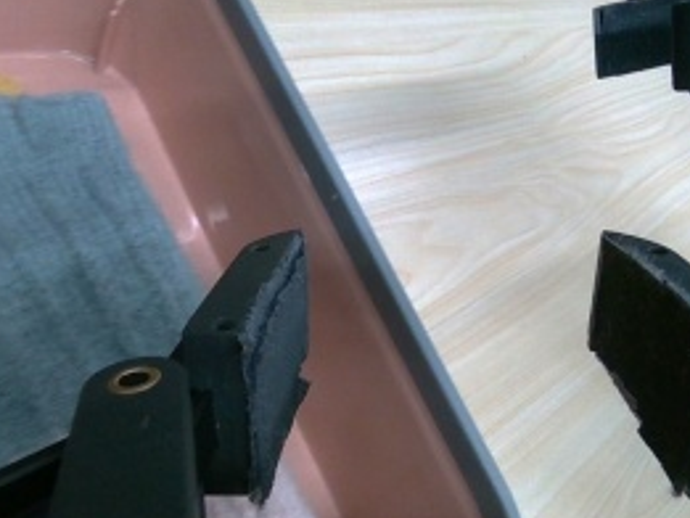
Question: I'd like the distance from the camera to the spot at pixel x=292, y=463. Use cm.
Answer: 22.6

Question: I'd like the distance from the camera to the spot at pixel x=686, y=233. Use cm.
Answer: 43.7

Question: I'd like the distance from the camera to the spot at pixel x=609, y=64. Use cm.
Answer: 18.8

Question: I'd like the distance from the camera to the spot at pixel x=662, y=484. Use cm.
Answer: 31.5

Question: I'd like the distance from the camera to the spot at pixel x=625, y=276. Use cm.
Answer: 8.6

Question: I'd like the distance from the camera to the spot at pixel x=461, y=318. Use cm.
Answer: 29.6

